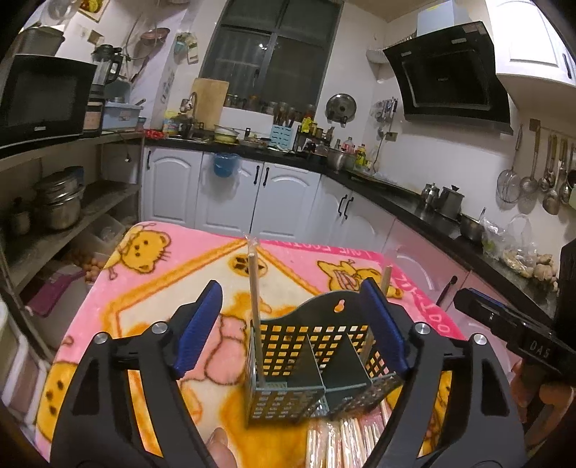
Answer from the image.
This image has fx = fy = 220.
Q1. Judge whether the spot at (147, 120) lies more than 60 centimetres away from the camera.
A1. yep

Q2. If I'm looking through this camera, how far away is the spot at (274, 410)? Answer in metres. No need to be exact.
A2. ~0.17 metres

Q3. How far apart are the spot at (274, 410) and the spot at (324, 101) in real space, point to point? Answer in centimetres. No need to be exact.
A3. ~217 centimetres

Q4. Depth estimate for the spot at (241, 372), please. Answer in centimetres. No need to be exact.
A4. ~25 centimetres

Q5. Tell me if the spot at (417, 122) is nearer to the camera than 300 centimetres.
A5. yep

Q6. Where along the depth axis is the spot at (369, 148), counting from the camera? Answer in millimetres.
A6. ~1846 millimetres

